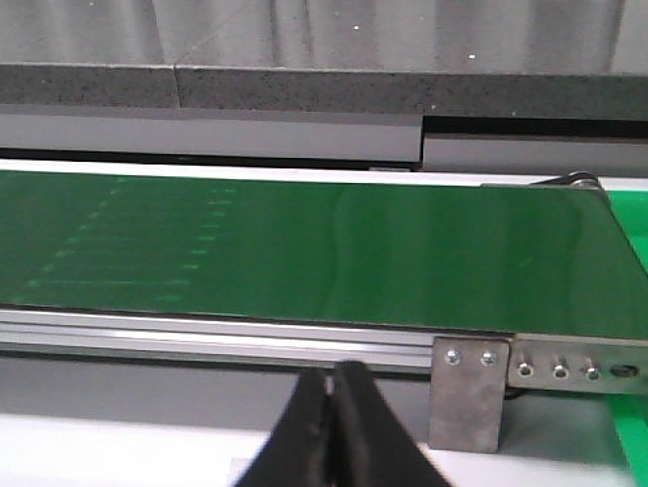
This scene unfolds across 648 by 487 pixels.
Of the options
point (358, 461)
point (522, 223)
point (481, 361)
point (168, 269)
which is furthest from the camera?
point (522, 223)

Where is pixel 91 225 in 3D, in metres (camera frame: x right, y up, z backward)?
(-0.137, 0.010, -0.383)

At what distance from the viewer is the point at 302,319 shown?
0.982 ft

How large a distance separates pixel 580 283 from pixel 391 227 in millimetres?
107

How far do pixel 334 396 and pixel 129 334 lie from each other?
9.25 inches

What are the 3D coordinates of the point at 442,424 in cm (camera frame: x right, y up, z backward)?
(5.7, -8.7, -31.0)

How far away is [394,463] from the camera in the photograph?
0.081 m

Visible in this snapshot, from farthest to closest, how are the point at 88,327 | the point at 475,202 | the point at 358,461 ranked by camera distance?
the point at 475,202 → the point at 88,327 → the point at 358,461

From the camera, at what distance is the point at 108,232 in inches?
14.80

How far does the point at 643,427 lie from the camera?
0.284 m

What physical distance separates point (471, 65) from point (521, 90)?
0.170ft

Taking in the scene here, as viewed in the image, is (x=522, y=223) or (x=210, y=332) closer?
(x=210, y=332)

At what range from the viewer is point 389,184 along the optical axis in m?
0.417

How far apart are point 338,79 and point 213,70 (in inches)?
4.45

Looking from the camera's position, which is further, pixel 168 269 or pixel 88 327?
pixel 168 269

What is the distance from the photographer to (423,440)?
12.70 inches

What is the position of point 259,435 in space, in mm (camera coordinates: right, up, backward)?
(-33, -98, -333)

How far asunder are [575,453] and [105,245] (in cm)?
26.8

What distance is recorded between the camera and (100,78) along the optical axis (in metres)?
0.599

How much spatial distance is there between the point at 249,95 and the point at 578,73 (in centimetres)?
28.6

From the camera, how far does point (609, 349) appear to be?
0.275 m

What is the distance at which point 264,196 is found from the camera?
41.0 cm
